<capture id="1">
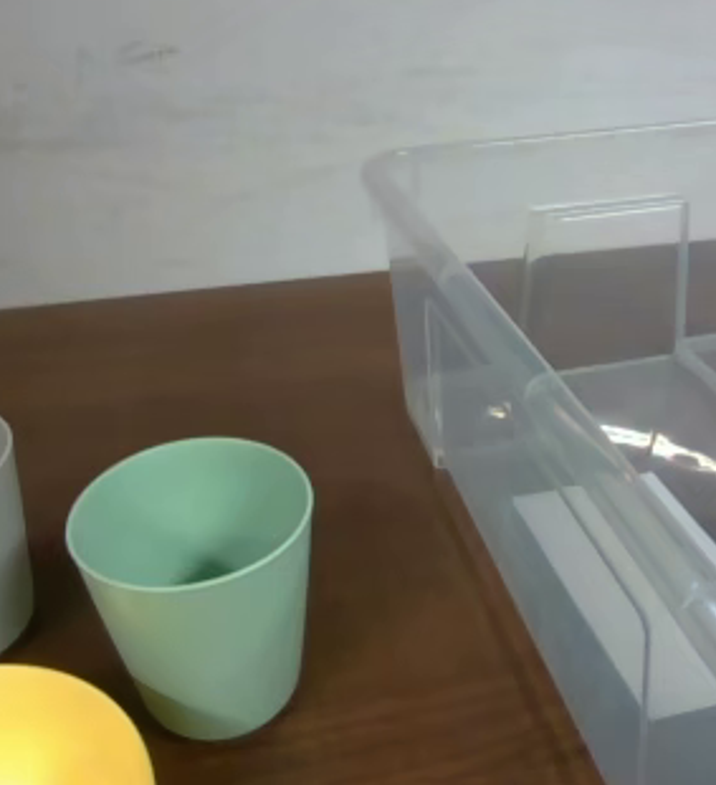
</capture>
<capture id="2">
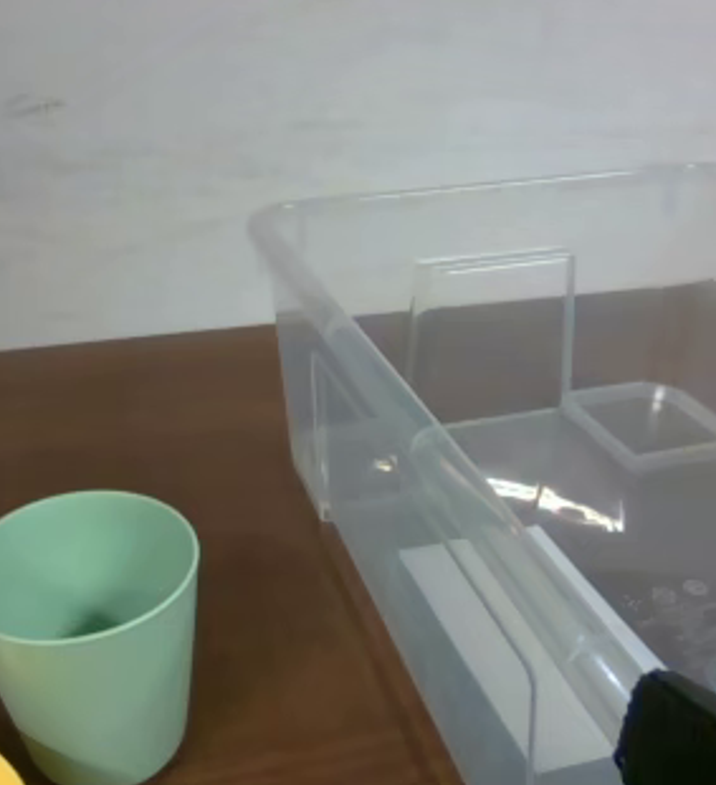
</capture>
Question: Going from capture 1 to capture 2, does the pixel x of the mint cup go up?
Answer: No

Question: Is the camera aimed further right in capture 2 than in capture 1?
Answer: Yes

